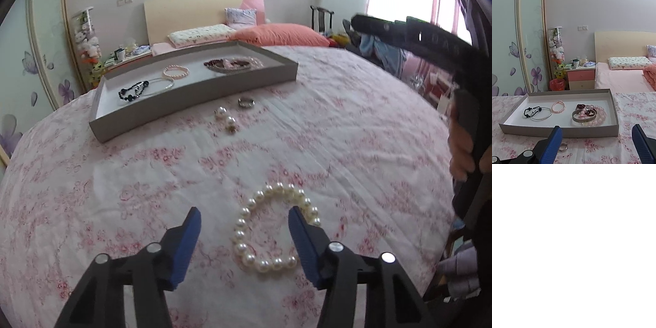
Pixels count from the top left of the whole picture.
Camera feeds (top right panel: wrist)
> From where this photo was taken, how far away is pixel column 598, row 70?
I'd estimate 181.1 centimetres.
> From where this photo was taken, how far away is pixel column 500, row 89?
I'd estimate 117.3 centimetres.
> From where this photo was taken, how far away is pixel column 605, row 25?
I'd estimate 203.3 centimetres.
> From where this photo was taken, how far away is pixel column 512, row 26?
I'd estimate 133.5 centimetres.
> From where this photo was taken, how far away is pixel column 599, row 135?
I'd estimate 26.5 centimetres.
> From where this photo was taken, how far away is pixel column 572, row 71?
I'd estimate 203.3 centimetres.
